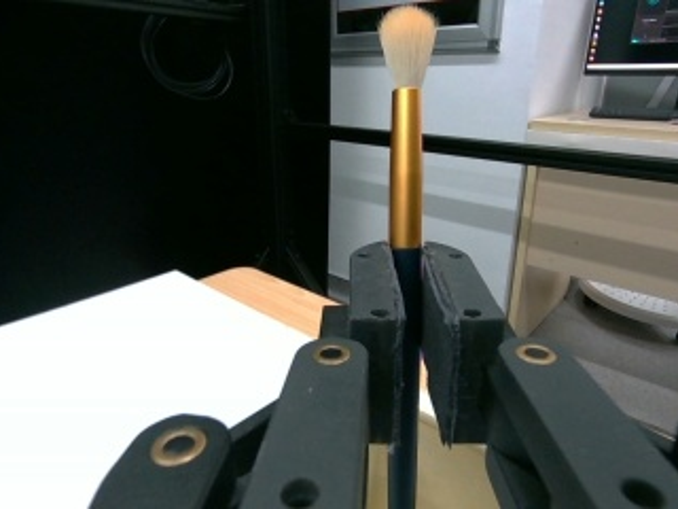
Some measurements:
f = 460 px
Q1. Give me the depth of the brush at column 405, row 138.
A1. around 3.5 inches

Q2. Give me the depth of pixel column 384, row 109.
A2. around 57.7 inches

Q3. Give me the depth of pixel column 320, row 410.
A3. around 2.2 inches

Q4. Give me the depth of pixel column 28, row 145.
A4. around 43.1 inches

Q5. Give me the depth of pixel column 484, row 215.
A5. around 53.6 inches

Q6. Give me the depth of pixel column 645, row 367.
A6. around 54.5 inches

